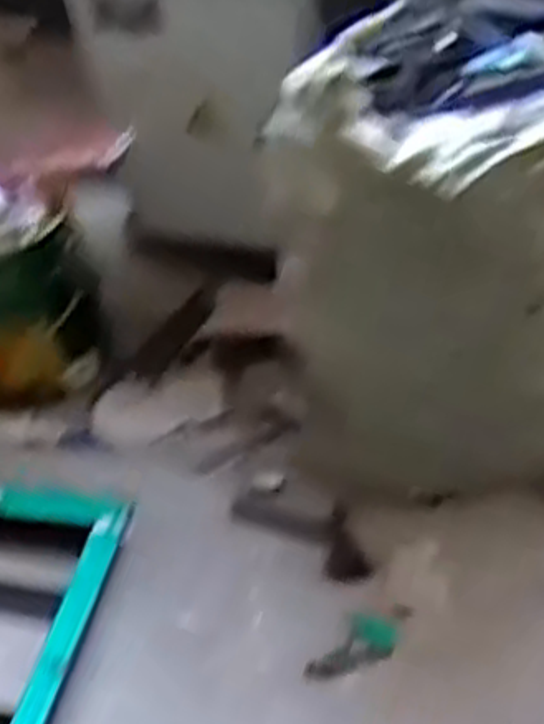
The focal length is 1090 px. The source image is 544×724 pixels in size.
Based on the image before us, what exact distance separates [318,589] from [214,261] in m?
0.857

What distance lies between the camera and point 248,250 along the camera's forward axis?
7.257 feet

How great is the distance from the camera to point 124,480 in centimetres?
180.4

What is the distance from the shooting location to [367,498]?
183.8 cm

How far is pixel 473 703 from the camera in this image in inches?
60.73

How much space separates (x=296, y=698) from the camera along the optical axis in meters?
1.555

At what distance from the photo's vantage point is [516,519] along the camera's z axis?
5.406ft

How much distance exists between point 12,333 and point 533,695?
42.97 inches

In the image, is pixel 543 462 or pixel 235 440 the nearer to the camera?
pixel 543 462

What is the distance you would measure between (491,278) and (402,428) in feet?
0.802

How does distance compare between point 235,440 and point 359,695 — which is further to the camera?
point 235,440

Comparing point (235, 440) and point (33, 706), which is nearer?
point (33, 706)

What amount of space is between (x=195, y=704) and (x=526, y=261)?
2.571ft

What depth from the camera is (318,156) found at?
1.412 m

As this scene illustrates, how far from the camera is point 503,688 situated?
1.570 meters

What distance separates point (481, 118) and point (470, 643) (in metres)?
0.772

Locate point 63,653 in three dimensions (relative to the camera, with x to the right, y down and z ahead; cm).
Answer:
(-29.6, 41.5, 155.4)

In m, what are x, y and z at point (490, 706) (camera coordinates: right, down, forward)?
(0.322, 0.510, 1.548)

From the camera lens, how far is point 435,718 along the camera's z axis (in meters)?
1.542

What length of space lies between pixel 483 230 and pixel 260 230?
0.912 meters

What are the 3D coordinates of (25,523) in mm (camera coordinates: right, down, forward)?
(-387, 260, 1777)
